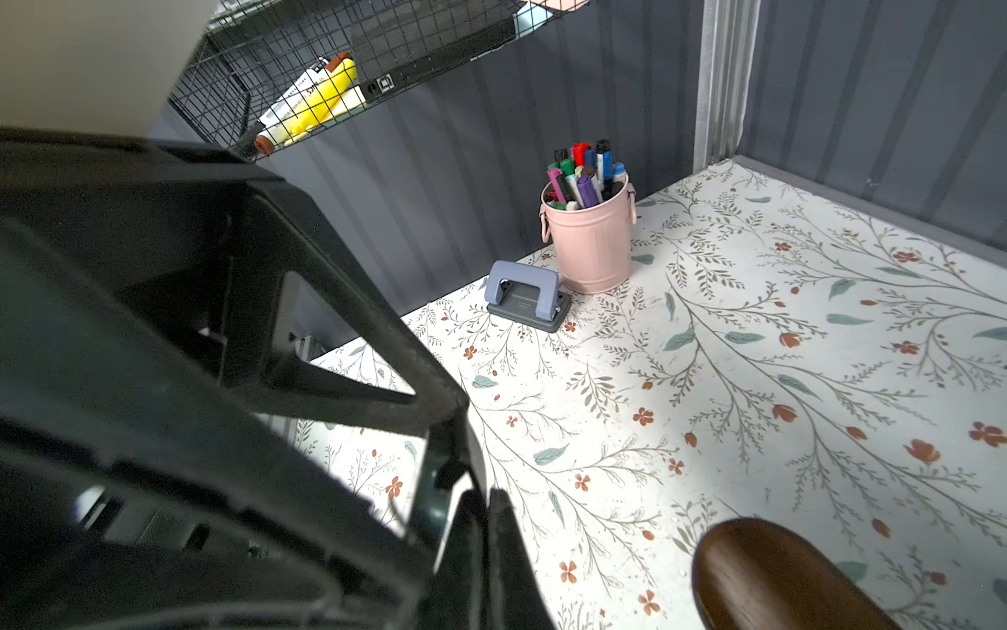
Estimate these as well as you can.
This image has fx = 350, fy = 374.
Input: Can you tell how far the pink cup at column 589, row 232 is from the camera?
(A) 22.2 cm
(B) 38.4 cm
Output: B
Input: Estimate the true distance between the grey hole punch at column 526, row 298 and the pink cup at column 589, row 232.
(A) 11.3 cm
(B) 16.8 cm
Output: A
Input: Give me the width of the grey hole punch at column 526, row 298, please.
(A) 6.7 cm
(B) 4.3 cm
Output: A
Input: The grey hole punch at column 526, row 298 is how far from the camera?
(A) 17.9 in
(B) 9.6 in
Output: A
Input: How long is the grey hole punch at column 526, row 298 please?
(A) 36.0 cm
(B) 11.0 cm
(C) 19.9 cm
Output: B
